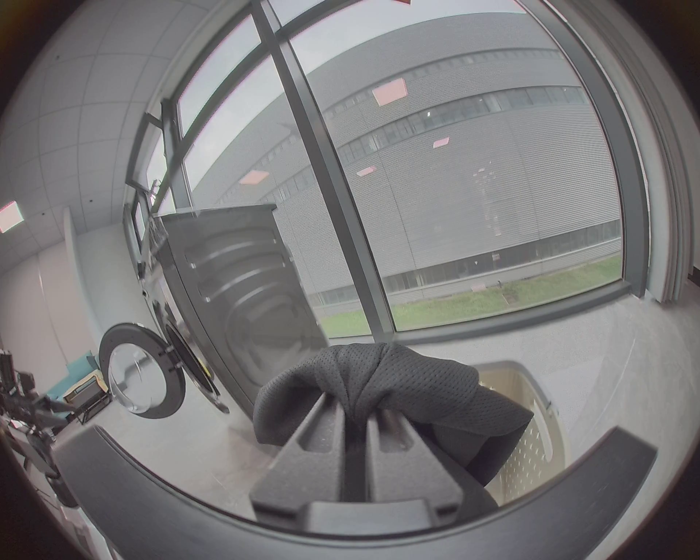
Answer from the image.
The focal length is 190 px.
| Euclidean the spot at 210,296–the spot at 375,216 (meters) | 0.75 |
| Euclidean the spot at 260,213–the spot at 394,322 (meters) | 0.85 |
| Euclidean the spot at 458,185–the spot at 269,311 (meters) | 0.87 |
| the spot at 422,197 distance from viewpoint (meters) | 0.77 |
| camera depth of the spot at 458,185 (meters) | 0.69 |
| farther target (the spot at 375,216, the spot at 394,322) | spot at 394,322 |
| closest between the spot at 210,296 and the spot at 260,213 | spot at 210,296 |
